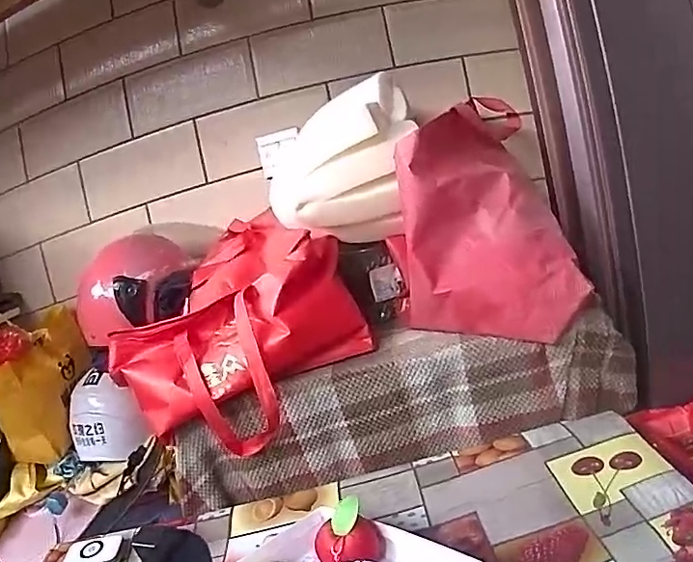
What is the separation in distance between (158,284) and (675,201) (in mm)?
834

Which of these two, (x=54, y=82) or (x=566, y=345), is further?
(x=54, y=82)

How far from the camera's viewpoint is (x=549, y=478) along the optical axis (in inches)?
25.10

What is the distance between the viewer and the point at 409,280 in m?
0.874

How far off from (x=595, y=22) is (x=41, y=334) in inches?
43.13

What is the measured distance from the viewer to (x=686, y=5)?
0.725 metres

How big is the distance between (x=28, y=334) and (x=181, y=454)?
0.396 meters

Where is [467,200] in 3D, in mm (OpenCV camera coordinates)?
(169, -115, 829)

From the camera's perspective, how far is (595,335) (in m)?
0.796

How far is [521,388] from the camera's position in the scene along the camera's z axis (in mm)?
816

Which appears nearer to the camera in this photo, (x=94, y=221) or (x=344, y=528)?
(x=344, y=528)

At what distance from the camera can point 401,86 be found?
44.49 inches

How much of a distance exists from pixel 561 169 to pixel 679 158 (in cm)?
22.9

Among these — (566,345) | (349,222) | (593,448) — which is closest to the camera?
(593,448)

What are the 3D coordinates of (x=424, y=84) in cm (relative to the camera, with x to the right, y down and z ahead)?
(14.0, -39.1, 112.7)

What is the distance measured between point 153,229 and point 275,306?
37.6 centimetres

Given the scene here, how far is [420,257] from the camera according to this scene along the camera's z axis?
832 millimetres

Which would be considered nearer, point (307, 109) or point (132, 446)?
point (132, 446)

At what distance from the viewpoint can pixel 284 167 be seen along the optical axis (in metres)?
0.943

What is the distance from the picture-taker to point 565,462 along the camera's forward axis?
65.6 centimetres

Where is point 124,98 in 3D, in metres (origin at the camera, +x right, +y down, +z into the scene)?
(-0.469, -0.382, 1.139)

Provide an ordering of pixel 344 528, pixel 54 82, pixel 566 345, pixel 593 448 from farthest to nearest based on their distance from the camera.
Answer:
pixel 54 82 → pixel 566 345 → pixel 593 448 → pixel 344 528

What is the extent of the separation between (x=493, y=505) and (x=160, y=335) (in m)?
0.552
